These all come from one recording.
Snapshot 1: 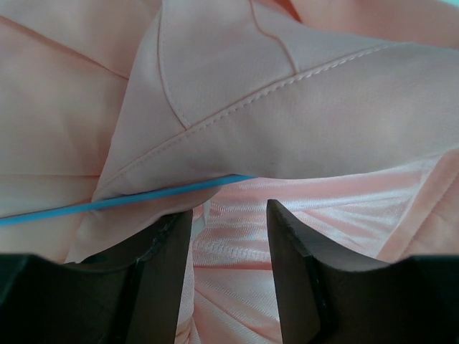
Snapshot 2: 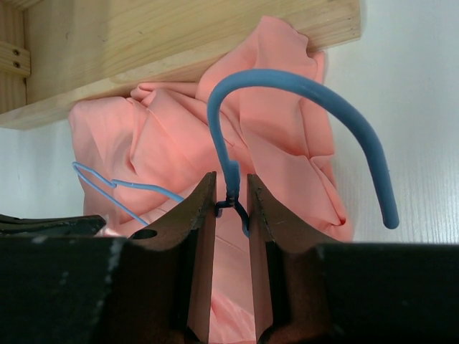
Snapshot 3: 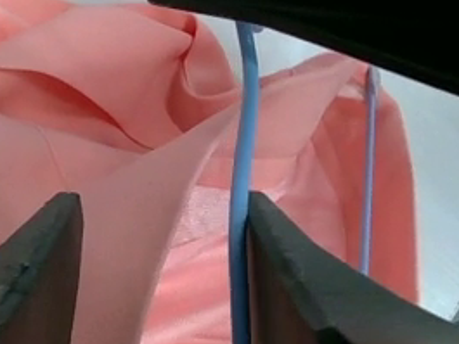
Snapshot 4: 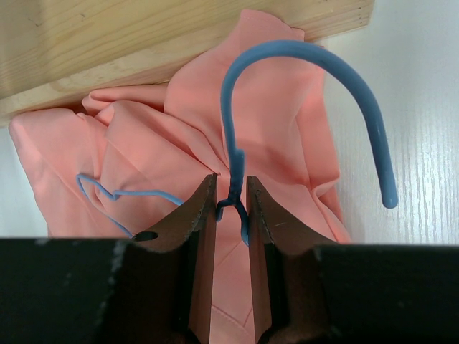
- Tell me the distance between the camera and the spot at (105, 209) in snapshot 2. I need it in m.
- 0.354 m
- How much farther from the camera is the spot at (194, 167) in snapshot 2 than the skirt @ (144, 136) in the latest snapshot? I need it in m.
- 0.068 m
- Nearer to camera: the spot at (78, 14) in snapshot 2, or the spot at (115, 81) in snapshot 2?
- the spot at (115, 81) in snapshot 2
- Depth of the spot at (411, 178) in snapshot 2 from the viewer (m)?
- 0.256 m
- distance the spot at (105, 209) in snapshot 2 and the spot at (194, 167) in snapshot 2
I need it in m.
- 0.140 m
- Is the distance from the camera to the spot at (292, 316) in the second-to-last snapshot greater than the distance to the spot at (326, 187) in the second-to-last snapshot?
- no
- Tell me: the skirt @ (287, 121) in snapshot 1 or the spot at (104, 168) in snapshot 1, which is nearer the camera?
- the skirt @ (287, 121) in snapshot 1
